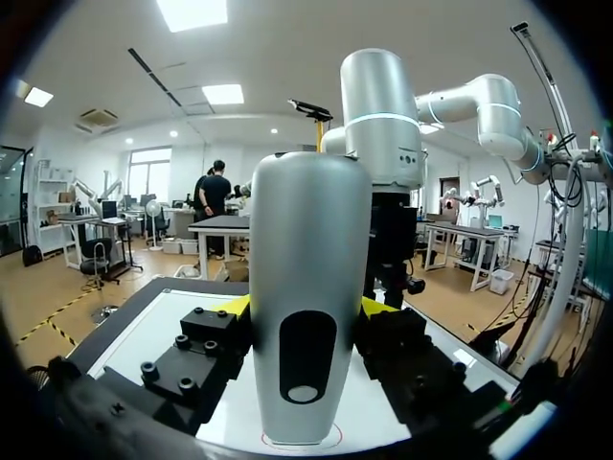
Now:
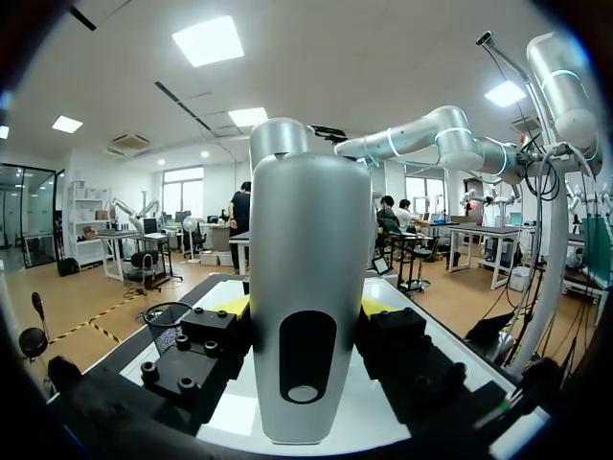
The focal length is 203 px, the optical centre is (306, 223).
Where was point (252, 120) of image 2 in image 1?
[226, 97]
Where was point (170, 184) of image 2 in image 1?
[137, 165]
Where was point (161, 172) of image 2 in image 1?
[128, 153]
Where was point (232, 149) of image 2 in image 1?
[202, 129]
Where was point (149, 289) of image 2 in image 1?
[108, 281]
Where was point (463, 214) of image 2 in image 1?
[436, 212]
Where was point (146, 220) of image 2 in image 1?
[104, 203]
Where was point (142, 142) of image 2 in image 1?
[110, 118]
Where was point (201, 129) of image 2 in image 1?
[172, 106]
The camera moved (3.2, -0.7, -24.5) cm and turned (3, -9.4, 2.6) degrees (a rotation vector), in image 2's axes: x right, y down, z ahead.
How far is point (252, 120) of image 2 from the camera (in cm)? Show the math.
Same point in image 1: (226, 97)
Lens distortion: too large to triangulate
Estimated depth ≈ 309.3 cm
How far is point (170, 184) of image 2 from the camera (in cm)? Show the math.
Same point in image 1: (137, 165)
Lens distortion: too large to triangulate
Estimated depth ≈ 526.5 cm
